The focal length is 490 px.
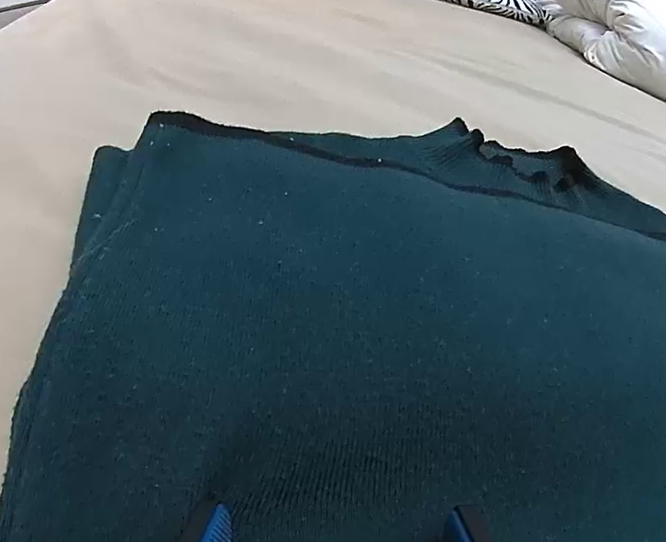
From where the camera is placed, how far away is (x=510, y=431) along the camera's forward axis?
126mm

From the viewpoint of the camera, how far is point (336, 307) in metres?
0.15

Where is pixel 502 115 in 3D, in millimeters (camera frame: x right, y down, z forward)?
(143, -141, 394)

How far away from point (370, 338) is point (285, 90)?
9.71 inches

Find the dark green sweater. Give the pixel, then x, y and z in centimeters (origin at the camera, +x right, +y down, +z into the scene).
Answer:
(356, 377), at (0.6, 2.8, 12.9)

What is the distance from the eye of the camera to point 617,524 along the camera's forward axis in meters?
0.11

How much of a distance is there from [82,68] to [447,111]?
0.948ft

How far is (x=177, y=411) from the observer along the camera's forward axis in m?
0.11

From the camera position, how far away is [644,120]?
592 millimetres

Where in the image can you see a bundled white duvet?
[662,25]

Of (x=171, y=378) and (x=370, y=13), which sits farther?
(x=370, y=13)

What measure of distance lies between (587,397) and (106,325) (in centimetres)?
14.7

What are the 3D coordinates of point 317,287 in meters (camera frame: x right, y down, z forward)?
(-0.005, 0.005, 0.152)

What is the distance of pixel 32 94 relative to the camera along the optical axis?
0.964ft

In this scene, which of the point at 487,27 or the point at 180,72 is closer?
the point at 180,72

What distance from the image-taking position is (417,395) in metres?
0.13

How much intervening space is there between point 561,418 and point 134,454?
4.75 inches

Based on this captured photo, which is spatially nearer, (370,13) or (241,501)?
(241,501)

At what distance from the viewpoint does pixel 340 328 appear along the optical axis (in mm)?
141
